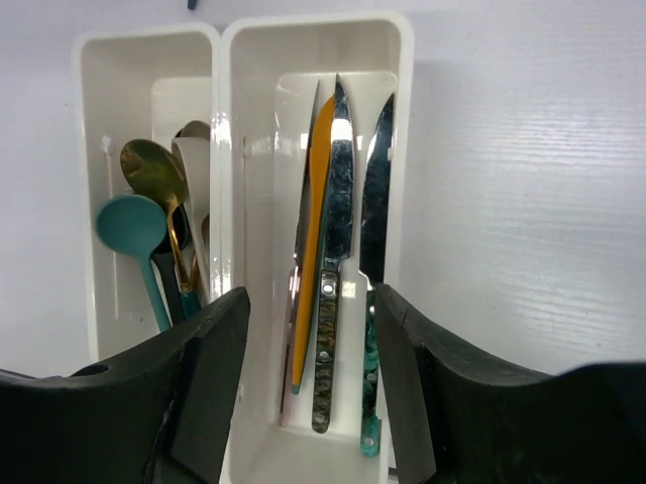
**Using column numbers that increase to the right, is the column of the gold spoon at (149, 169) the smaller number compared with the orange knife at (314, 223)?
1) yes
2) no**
1

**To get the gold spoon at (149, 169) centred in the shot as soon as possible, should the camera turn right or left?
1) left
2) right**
1

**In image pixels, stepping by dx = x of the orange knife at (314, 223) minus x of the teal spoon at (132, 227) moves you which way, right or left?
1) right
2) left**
1

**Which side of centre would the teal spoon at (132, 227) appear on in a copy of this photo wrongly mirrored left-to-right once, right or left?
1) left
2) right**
2

